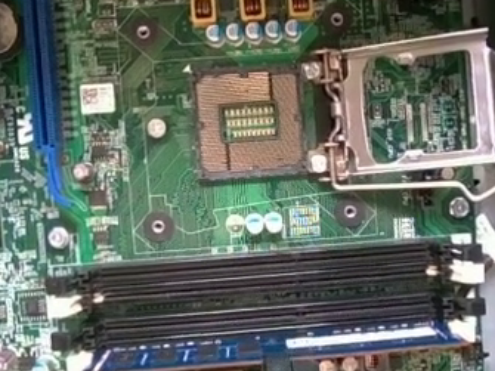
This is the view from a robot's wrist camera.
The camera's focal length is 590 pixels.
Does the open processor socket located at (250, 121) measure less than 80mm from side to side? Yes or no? Yes.
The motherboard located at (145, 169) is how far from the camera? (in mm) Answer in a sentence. In this image, the depth of the motherboard located at (145, 169) is roughly 227mm.
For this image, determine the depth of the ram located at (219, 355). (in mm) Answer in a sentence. From the lens, the ram located at (219, 355) is about 209mm away.
